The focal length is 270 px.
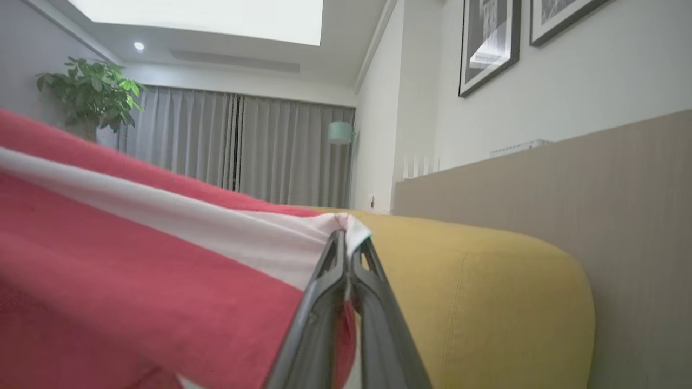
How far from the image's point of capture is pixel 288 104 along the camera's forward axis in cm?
355.7

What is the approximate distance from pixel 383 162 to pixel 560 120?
124.3 cm

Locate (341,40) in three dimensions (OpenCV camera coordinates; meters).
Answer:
(-0.042, -1.769, 2.649)

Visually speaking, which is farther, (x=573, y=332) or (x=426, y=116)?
(x=426, y=116)

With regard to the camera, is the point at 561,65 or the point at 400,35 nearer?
the point at 561,65

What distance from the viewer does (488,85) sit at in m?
1.259

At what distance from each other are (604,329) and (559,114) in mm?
738

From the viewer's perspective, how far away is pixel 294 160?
140.93 inches

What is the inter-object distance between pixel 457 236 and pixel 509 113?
2.904ft

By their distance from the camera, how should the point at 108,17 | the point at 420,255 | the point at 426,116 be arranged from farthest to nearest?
the point at 108,17
the point at 426,116
the point at 420,255

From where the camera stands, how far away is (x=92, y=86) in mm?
2381

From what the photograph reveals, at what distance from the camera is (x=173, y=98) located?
333.4cm

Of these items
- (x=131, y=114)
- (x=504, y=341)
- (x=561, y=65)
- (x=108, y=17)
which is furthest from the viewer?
(x=131, y=114)

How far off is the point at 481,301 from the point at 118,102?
353.7cm

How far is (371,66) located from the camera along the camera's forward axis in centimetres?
274.3

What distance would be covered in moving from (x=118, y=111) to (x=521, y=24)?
335.4cm

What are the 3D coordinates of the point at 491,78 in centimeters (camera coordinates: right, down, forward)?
(68.0, -64.6, 122.5)

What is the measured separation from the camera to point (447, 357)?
43.0cm

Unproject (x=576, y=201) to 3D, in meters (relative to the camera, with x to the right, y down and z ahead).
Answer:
(0.469, -0.029, 0.530)

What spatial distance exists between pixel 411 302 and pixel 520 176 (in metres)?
0.454

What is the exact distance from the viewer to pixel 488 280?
16.83 inches

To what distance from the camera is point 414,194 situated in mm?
1414

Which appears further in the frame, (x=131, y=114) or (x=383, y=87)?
(x=131, y=114)
